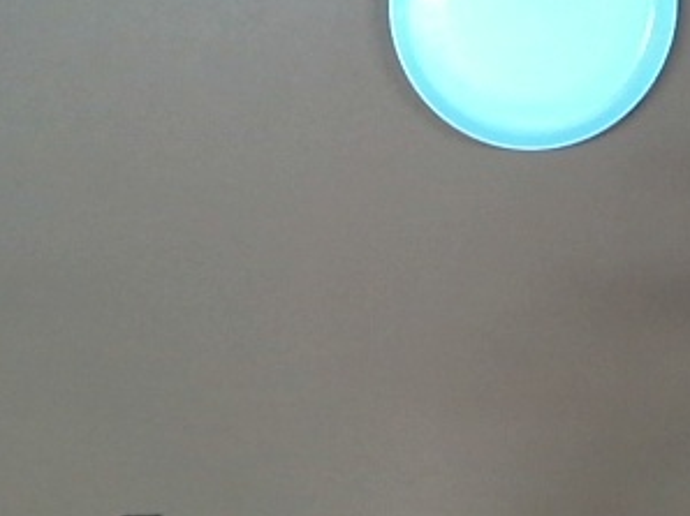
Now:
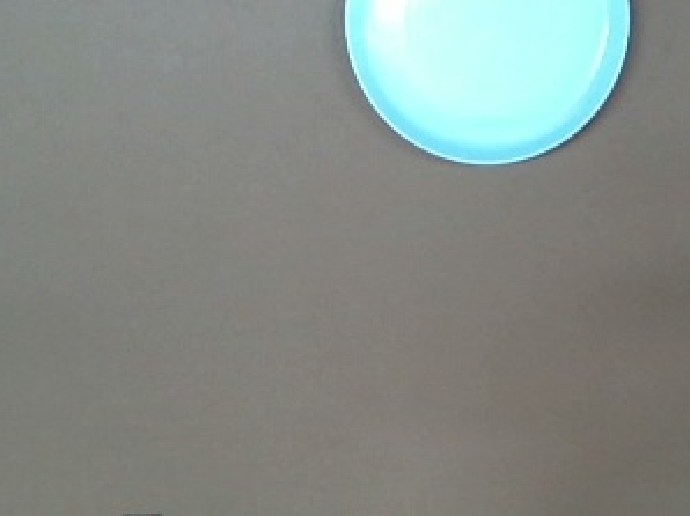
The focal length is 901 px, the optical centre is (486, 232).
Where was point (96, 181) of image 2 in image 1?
[125, 148]
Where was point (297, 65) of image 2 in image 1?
[337, 41]
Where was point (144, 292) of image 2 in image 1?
[169, 263]
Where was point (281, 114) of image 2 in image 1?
[318, 89]
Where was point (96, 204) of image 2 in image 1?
[124, 172]
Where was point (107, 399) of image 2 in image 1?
[126, 369]
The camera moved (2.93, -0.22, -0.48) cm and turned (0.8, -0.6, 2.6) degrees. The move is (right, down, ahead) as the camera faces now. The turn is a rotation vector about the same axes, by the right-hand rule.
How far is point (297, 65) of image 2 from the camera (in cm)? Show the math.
In image 1: (337, 41)
Lens distortion: small
Without the rotation = (337, 41) rotated by (-0.8, 0.6, -2.6) degrees = (339, 61)
Shift in x = 339 - 297 = 42 px
Pixels from centre = 339 - 486 = -147 px
Depth = (focal length * move right - pixels from centre * move ahead) / shift = (901 * 2.93 - (-147) * (-0.48)) / 42 = (2639.93 - 70.56) / 42 = 2569.37 / 42 = 61.2 cm
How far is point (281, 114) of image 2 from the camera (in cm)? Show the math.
In image 1: (318, 89)
Lens distortion: small
Without the rotation = (318, 89) rotated by (-0.8, 0.6, -2.6) degrees = (322, 110)
Shift in x = 322 - 281 = 41 px
Pixels from centre = 322 - 486 = -164 px
Depth = (focal length * move right - pixels from centre * move ahead) / shift = (901 * 2.93 - (-164) * (-0.48)) / 41 = (2639.93 - 78.72) / 41 = 2561.21 / 41 = 62.5 cm
